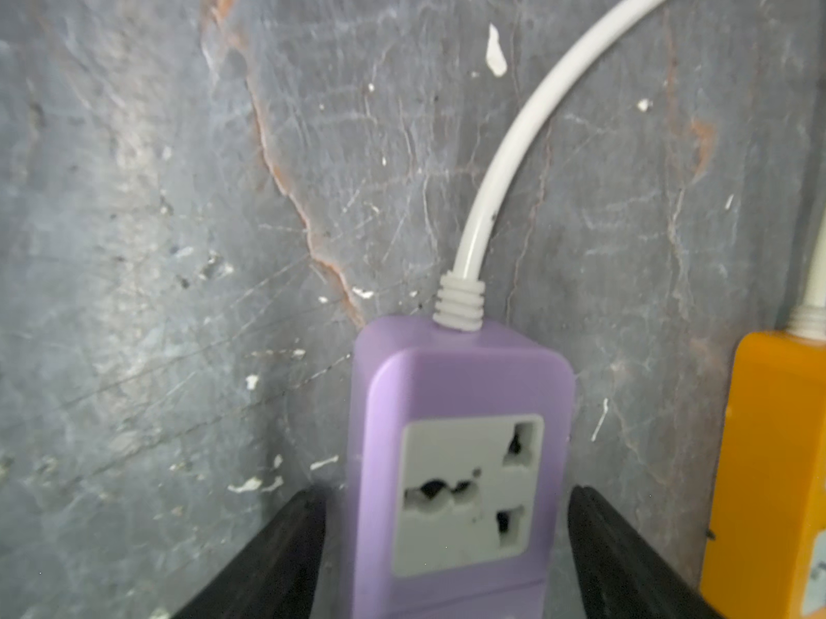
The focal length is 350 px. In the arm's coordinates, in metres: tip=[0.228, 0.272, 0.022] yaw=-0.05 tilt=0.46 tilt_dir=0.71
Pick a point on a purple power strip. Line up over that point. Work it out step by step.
Purple power strip: at (457, 375)
Spot straight below the gripper: (440, 504)
Offset right in the image ≈ -0.002 m
Offset up in the image ≈ 0.040 m
Image right, in the arm's axes = (cos(yaw), sin(yaw)) = (cos(-0.05), sin(-0.05)) = (0.999, -0.050)
Image up, in the arm's axes = (-sin(yaw), cos(yaw)) = (0.050, 0.999)
Move = offset right × image right + offset up × image up = -0.002 × (0.999, -0.050) + 0.040 × (0.050, 0.999) = (0.000, 0.040) m
Target = tip + move = (0.228, 0.272) + (0.000, 0.040) = (0.228, 0.312) m
Distance to move = √(0.000² + 0.040²) = 0.040 m
Lined up before the move (within 0.02 m)? 0.040 ≥ 0.02, so no
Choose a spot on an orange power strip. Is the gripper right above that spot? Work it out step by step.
Orange power strip: at (775, 429)
Spot straight below the gripper: (440, 504)
Offset right in the image ≈ 0.133 m
Offset up in the image ≈ 0.001 m
Image right, in the arm's axes = (cos(yaw), sin(yaw)) = (cos(-0.05), sin(-0.05)) = (0.999, -0.050)
Image up, in the arm's axes = (-sin(yaw), cos(yaw)) = (0.050, 0.999)
Move = offset right × image right + offset up × image up = 0.133 × (0.999, -0.050) + 0.001 × (0.050, 0.999) = (0.133, -0.006) m
Target = tip + move = (0.228, 0.272) + (0.133, -0.006) = (0.361, 0.266) m
Distance to move = √(0.133² + (-0.006)²) = 0.133 m
Lined up (within 0.02 m)? 0.133 ≥ 0.02, so no
